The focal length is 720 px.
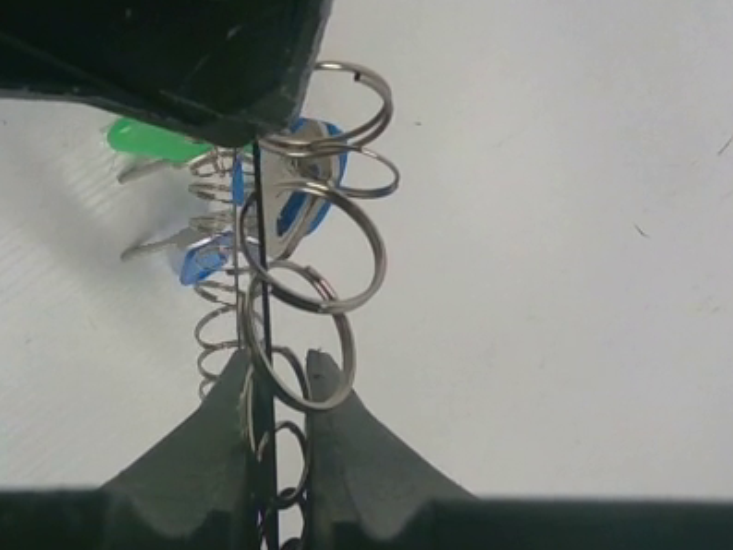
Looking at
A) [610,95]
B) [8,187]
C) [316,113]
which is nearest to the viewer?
[8,187]

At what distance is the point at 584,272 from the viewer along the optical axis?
0.403 meters

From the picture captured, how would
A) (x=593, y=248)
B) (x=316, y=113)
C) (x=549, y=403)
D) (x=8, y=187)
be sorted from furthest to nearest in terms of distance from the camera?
(x=549, y=403) → (x=593, y=248) → (x=316, y=113) → (x=8, y=187)

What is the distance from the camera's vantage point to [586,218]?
1.282 feet

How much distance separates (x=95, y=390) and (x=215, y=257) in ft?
0.250

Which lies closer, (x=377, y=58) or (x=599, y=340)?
(x=377, y=58)

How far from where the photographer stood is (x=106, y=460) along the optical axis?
307 millimetres

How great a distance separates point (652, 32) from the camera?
0.369 m

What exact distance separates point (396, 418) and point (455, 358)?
43 mm

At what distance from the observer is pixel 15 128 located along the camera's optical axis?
24.7cm

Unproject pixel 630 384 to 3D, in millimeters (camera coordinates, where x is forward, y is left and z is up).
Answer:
(455, -159, -67)

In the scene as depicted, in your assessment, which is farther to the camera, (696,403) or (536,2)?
(696,403)

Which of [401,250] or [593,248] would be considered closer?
[401,250]

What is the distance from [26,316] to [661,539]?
27.8cm

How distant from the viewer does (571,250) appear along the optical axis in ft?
1.291

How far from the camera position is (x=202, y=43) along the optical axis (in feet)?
0.242

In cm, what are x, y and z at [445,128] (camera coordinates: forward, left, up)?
(33.1, -3.5, 6.6)

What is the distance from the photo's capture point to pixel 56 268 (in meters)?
0.270

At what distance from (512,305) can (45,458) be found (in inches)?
9.46

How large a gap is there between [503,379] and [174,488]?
340mm

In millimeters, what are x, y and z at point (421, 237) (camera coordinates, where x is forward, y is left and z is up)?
(345, -25, 18)

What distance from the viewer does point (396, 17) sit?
0.991 ft

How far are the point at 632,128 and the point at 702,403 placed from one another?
0.212m
